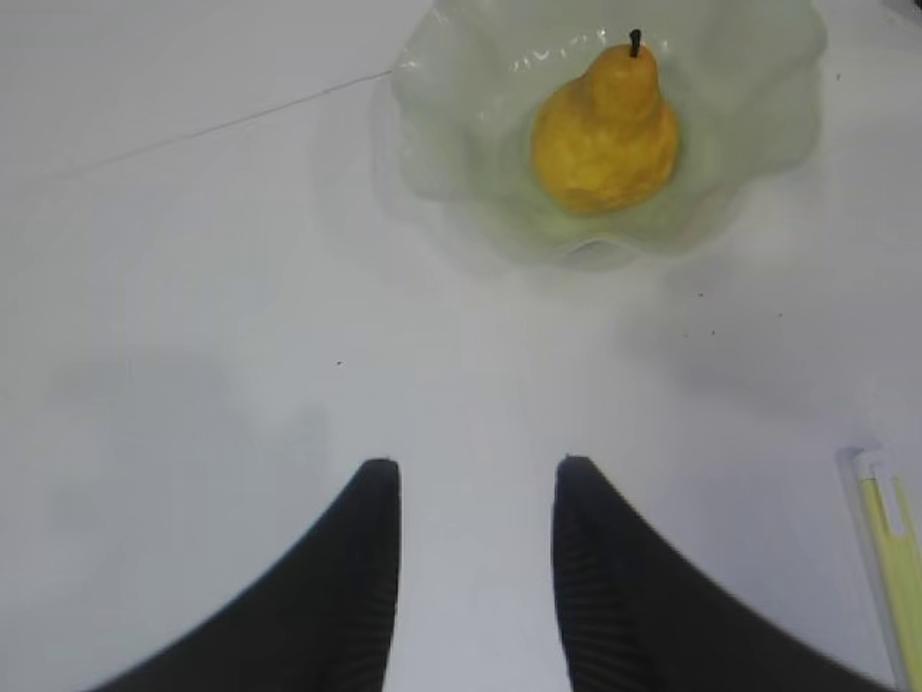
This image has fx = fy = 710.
1. The yellow pear width? Measure in millimeters. Just the number.
70
2. From the camera, how far is the yellow pear? Measure in millimeters. Just the number.
337
